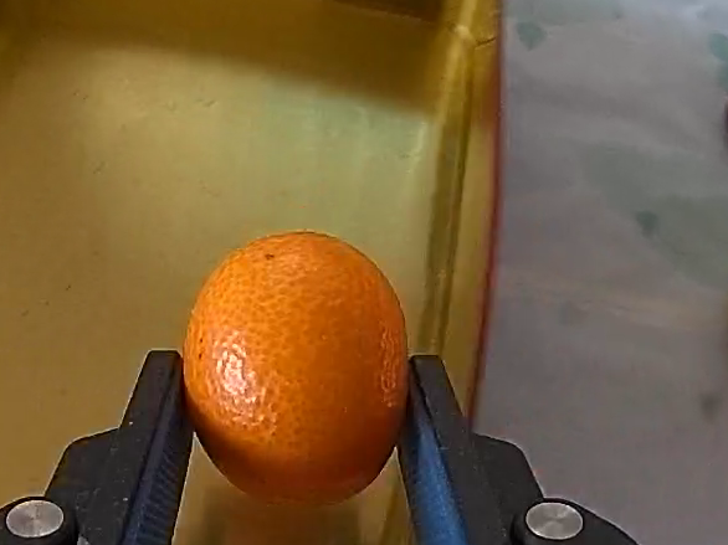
<question>Estimate the orange at [297, 329]'s real width, not how big it looks in the image.
Options: 1.2 in | 1.9 in</question>
<answer>1.2 in</answer>
<question>Tell me the distance from the camera to the orange at [297, 329].
Options: 6.1 in | 9.5 in | 4.0 in</question>
<answer>4.0 in</answer>
<question>I want to know how far the gold tin tray is from the camera.
Options: 9.4 in | 21.1 in | 14.1 in | 31.6 in</question>
<answer>9.4 in</answer>
<question>Estimate the distance that separates the orange at [297, 329] and the gold tin tray at [103, 71].
Options: 12.6 in | 6.3 in | 25.4 in</question>
<answer>6.3 in</answer>
